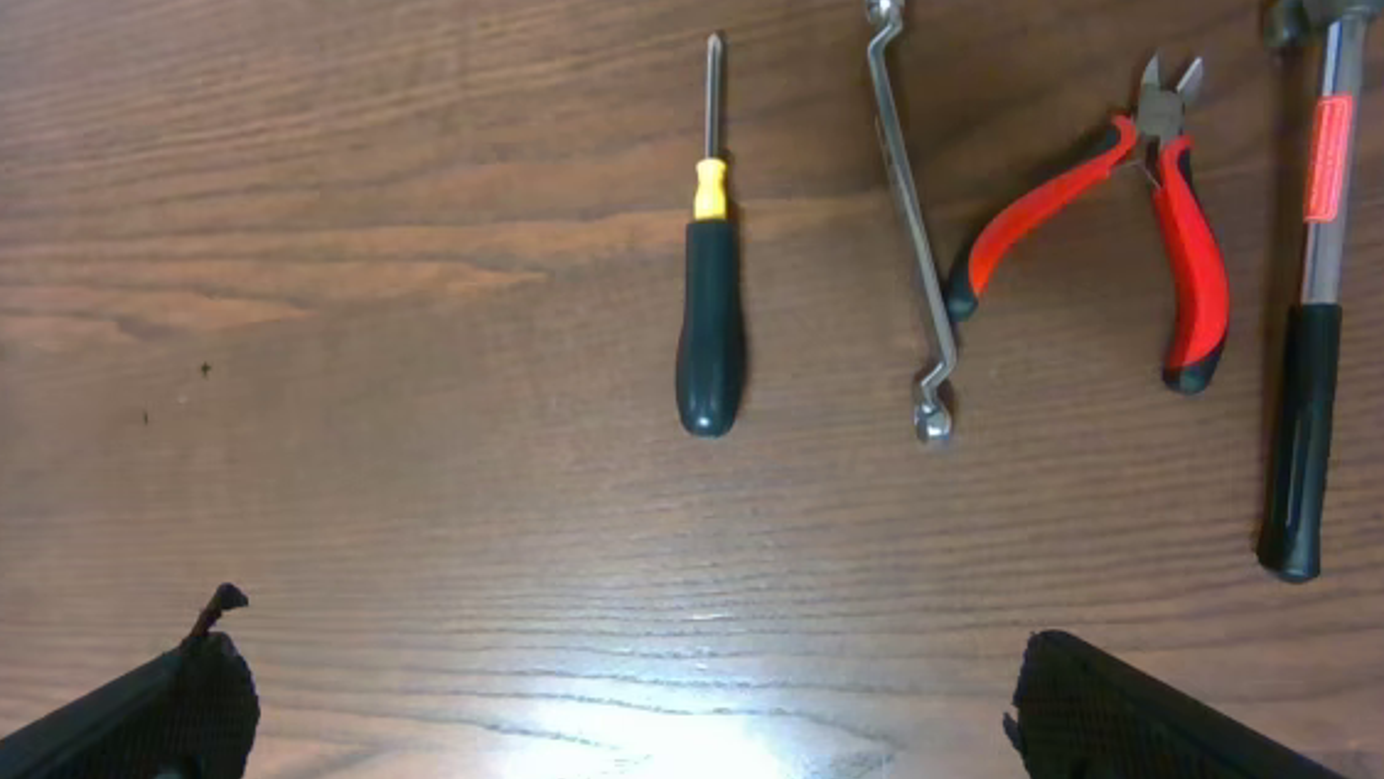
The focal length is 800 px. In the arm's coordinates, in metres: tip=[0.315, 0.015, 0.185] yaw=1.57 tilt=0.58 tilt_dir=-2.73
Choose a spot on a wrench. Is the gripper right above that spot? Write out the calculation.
Wrench: pixel (937, 433)
Spot straight below the gripper: (767, 558)
Error right in the picture ≈ 0.057 m
Error up in the picture ≈ 0.043 m
Picture right, in the arm's axes = (cos(yaw), sin(yaw)) = (cos(1.57), sin(1.57)) = (0.001, 1.000)
Picture up, in the arm's axes = (-sin(yaw), cos(yaw)) = (-1.000, 0.001)
Move = error right × picture right + error up × picture up = 0.057 × (0.001, 1.000) + 0.043 × (-1.000, 0.001) = (-0.043, 0.057) m
New position = tip + move = (0.315, 0.015) + (-0.043, 0.057) = (0.272, 0.072) m
Length of the move = √((-0.043)² + 0.057²) = 0.071 m
Lined up (within 0.02 m)? 0.071 ≥ 0.02, so no
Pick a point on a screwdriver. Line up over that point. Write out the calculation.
Screwdriver: pixel (714, 298)
Spot straight below the gripper: (767, 558)
Error right in the picture ≈ -0.016 m
Error up in the picture ≈ 0.090 m
Picture right, in the arm's axes = (cos(yaw), sin(yaw)) = (cos(1.57), sin(1.57)) = (0.001, 1.000)
Picture up, in the arm's axes = (-sin(yaw), cos(yaw)) = (-1.000, 0.001)
Move = error right × picture right + error up × picture up = -0.016 × (0.001, 1.000) + 0.090 × (-1.000, 0.001) = (-0.090, -0.016) m
New position = tip + move = (0.315, 0.015) + (-0.090, -0.016) = (0.225, -0.001) m
Length of the move = √((-0.090)² + (-0.016)²) = 0.091 m
Lined up before moving (within 0.02 m)? 0.091 ≥ 0.02, so no
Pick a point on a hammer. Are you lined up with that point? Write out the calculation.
Hammer: pixel (1331, 8)
Spot straight below the gripper: (767, 558)
Error right in the picture ≈ 0.163 m
Error up in the picture ≈ 0.161 m
Picture right, in the arm's axes = (cos(yaw), sin(yaw)) = (cos(1.57), sin(1.57)) = (0.001, 1.000)
Picture up, in the arm's axes = (-sin(yaw), cos(yaw)) = (-1.000, 0.001)
Move = error right × picture right + error up × picture up = 0.163 × (0.001, 1.000) + 0.161 × (-1.000, 0.001) = (-0.161, 0.163) m
New position = tip + move = (0.315, 0.015) + (-0.161, 0.163) = (0.154, 0.178) m
Length of the move = √((-0.161)² + 0.163²) = 0.229 m
Lined up (within 0.02 m)? 0.229 ≥ 0.02, so no
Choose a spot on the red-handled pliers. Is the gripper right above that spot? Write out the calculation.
Red-handled pliers: pixel (1156, 131)
Spot straight below the gripper: (767, 558)
Error right in the picture ≈ 0.126 m
Error up in the picture ≈ 0.138 m
Picture right, in the arm's axes = (cos(yaw), sin(yaw)) = (cos(1.57), sin(1.57)) = (0.001, 1.000)
Picture up, in the arm's axes = (-sin(yaw), cos(yaw)) = (-1.000, 0.001)
Move = error right × picture right + error up × picture up = 0.126 × (0.001, 1.000) + 0.138 × (-1.000, 0.001) = (-0.138, 0.126) m
New position = tip + move = (0.315, 0.015) + (-0.138, 0.126) = (0.177, 0.141) m
Length of the move = √((-0.138)² + 0.126²) = 0.187 m
Lined up (within 0.02 m)? 0.187 ≥ 0.02, so no
